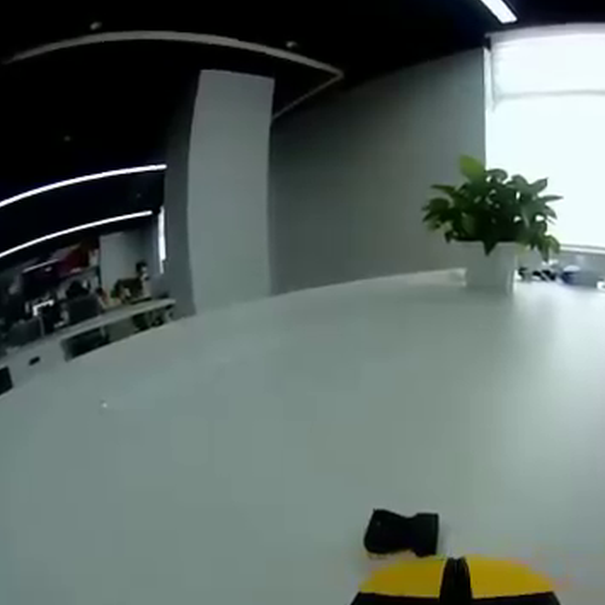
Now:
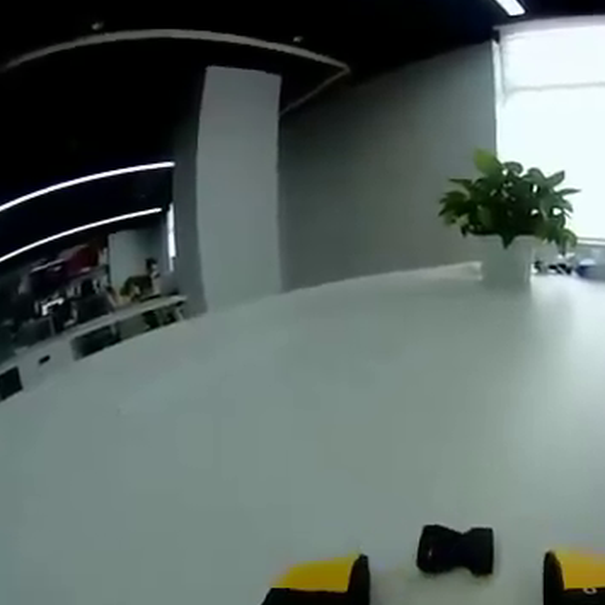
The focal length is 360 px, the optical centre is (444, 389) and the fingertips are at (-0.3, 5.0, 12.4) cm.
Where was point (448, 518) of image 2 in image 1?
[402, 505]
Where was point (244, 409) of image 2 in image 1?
[228, 406]
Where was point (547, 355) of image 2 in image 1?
[530, 361]
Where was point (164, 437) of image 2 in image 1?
[152, 430]
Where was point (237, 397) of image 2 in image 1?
[222, 395]
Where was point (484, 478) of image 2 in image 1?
[465, 479]
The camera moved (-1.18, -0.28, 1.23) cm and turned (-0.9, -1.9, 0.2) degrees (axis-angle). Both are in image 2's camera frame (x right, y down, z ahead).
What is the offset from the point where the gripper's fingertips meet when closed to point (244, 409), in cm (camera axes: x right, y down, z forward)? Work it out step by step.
In image 1: (228, 406)
Lens distortion: too large to triangulate
Depth ≈ 24.9 cm
Right of the camera ≈ -15.6 cm
Down from the camera ≈ 1.6 cm
Offset = (right, down, depth) − fingertips = (-15.6, 1.6, 24.9) − (-0.3, 5.0, 12.4) = (-15.3, -3.4, 12.5) cm
Would the fingertips close on that exact spot? no
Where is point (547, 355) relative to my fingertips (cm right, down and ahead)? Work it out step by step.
In image 1: (530, 361)
Lens distortion: too large to triangulate
Depth ≈ 34.5 cm
Right of the camera ≈ 10.2 cm
Down from the camera ≈ -3.4 cm
Offset = (right, down, depth) − fingertips = (10.2, -3.4, 34.5) − (-0.3, 5.0, 12.4) = (10.5, -8.4, 22.1) cm
Would the fingertips close on that exact spot? no
